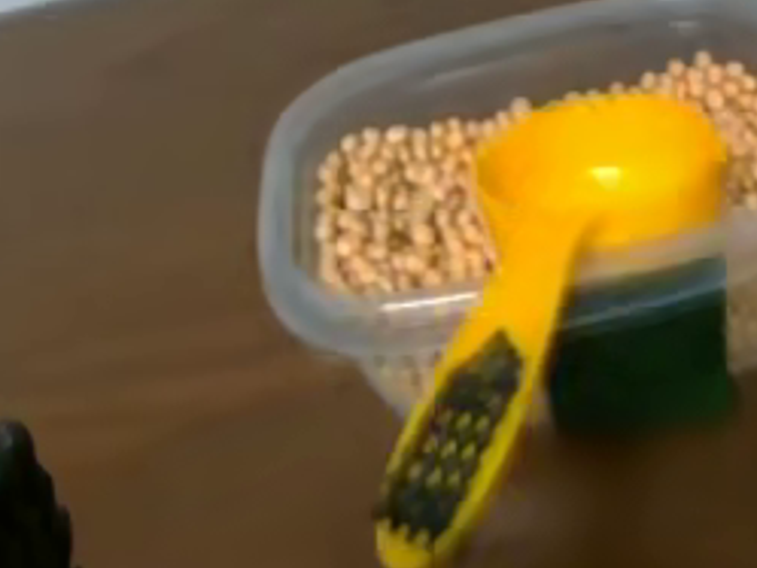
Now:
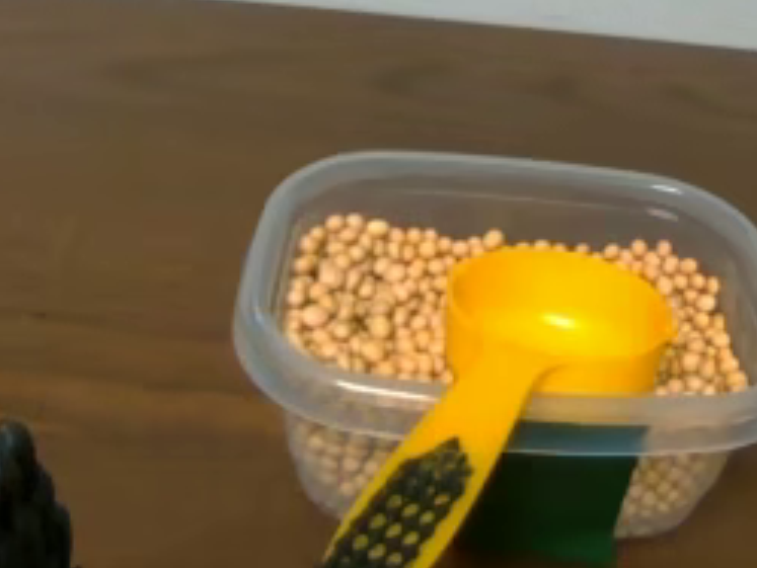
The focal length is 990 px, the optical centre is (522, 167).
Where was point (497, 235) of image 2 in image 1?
[522, 102]
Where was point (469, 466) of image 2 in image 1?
[520, 356]
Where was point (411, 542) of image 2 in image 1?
[470, 455]
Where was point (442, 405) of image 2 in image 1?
[480, 301]
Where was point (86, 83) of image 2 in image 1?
[103, 87]
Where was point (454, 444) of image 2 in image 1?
[500, 338]
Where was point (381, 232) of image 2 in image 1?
[402, 137]
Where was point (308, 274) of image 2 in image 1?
[333, 205]
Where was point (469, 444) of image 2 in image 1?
[517, 333]
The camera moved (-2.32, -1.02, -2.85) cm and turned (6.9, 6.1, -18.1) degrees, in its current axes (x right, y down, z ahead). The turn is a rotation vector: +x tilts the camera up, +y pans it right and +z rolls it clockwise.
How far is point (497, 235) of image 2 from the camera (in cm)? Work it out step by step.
Match in image 1: (522, 102)
Lens distortion: small
Corrected for the turn = (522, 102) rotated by (-6.9, -6.1, 18.1) degrees = (419, 206)
Disparity in x = 419 - 497 = -78 px
Pixels from centre = 419 - 522 = -103 px
Depth = (focal length * move right - pixels from centre * move ahead) / disparity = (990 * (-2.32) - (-103) * (-2.85)) / (-78) = (-2296.8 - 293.55) / (-78) = -2590.35 / (-78) = 33.2 cm
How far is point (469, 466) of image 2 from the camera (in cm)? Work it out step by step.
Match in image 1: (520, 356)
Lens distortion: small
Corrected for the turn = (520, 356) rotated by (-6.9, -6.1, 18.1) degrees = (334, 456)
Disparity in x = 334 - 469 = -135 px
Pixels from centre = 334 - 522 = -188 px
Depth = (focal length * move right - pixels from centre * move ahead) / disparity = (990 * (-2.32) - (-188) * (-2.85)) / (-135) = (-2296.8 - 535.8) / (-135) = -2832.6 / (-135) = 21.0 cm
